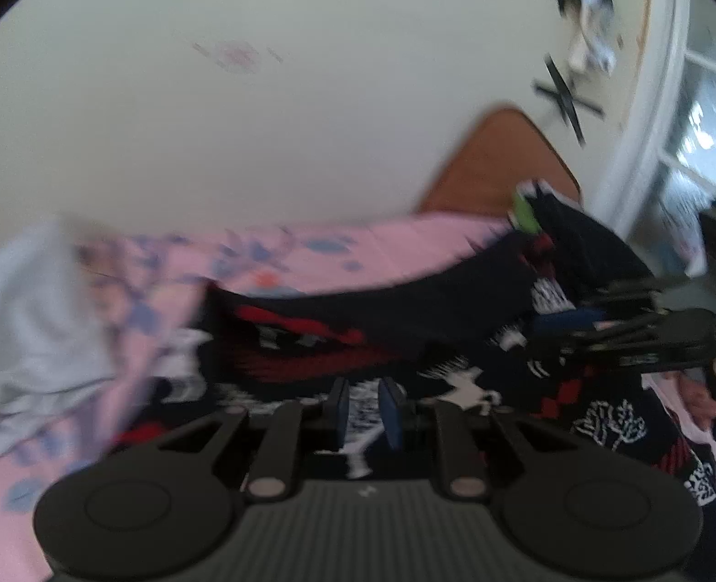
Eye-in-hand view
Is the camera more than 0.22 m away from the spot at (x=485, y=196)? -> Yes
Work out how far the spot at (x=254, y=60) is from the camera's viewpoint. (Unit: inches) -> Approx. 10.5 in
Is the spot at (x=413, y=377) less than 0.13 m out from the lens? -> No
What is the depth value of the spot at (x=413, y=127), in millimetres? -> Approx. 377 mm
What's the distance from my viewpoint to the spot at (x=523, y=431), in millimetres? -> Approx. 77 mm
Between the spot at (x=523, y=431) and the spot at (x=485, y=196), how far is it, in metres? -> Approx. 0.446 m
